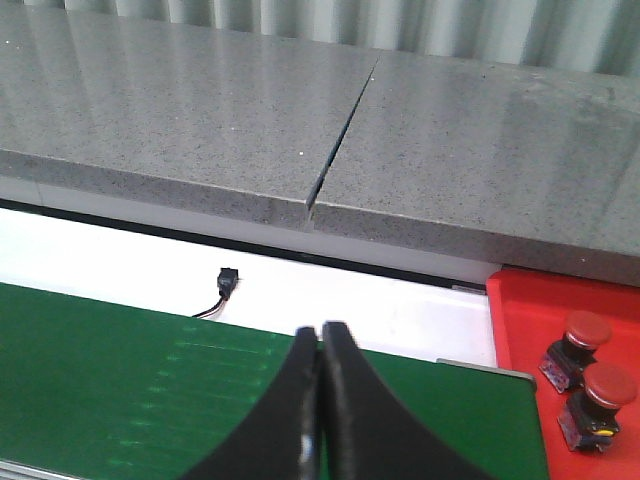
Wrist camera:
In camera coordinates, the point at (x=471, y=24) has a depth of 98 centimetres.
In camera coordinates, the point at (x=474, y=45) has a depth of 101 centimetres.
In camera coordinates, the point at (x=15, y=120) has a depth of 66 centimetres.
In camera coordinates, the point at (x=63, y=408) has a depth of 35 centimetres.
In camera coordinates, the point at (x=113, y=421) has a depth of 35 centimetres.
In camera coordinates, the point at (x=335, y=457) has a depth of 8 centimetres.
